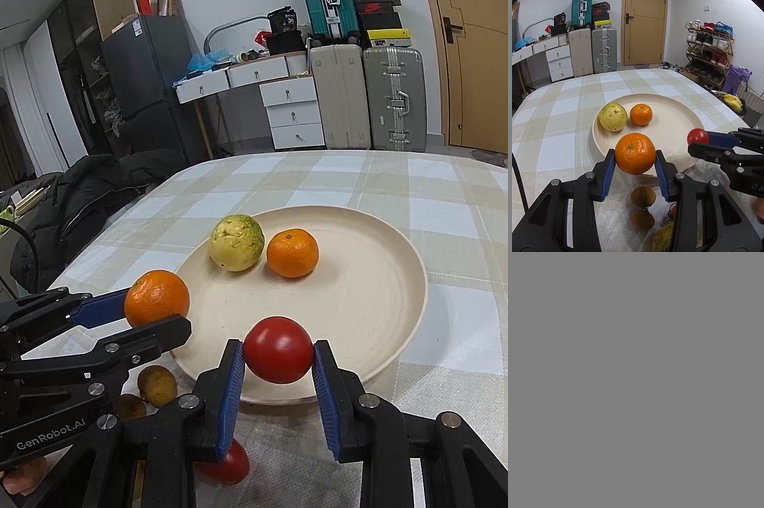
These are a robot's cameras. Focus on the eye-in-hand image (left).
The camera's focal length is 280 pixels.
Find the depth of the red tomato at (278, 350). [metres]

Roughly 0.108 m from the viewpoint.

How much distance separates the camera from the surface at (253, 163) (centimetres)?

The surface at (253, 163) sits about 54.0 cm away.

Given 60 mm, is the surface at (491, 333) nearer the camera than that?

no

